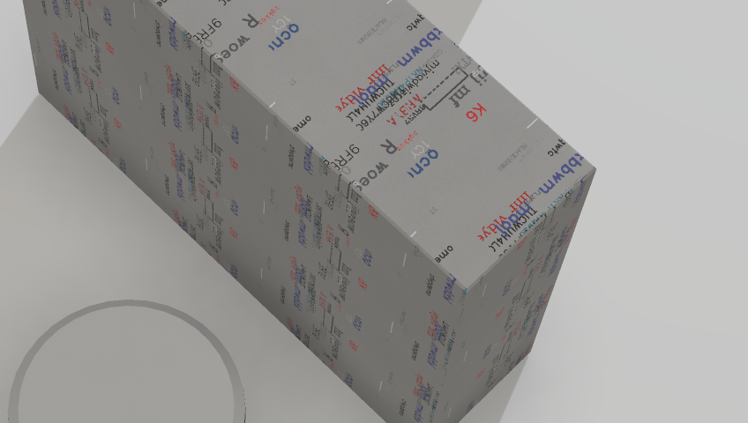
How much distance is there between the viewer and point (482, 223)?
2.318 feet

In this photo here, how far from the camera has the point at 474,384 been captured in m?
0.828

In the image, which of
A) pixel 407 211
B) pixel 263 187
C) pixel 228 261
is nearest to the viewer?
pixel 407 211

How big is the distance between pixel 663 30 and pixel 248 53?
10.32 inches

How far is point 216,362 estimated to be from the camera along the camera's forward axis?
32.62 inches

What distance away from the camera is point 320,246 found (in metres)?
0.773

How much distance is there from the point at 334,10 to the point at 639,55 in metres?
0.229

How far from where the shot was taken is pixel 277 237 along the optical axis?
2.631 ft

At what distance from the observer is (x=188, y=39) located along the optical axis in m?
0.728

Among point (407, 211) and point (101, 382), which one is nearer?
point (407, 211)

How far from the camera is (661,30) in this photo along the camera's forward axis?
93.3 cm

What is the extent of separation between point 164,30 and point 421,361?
143mm

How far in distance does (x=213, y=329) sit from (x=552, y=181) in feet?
0.667

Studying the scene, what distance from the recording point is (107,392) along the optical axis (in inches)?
32.35

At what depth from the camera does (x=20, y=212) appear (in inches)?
34.84

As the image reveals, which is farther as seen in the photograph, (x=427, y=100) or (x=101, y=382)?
(x=101, y=382)

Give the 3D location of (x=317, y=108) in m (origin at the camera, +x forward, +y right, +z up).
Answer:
(0.719, -0.018, 0.032)

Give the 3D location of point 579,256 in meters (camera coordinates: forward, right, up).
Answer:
(0.891, 0.080, -0.018)

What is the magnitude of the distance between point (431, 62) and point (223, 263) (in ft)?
0.590

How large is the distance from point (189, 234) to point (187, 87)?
13.2 centimetres

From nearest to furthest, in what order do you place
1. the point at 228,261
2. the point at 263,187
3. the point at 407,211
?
the point at 407,211 < the point at 263,187 < the point at 228,261

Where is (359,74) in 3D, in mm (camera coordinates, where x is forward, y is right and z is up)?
(724, -5, 43)
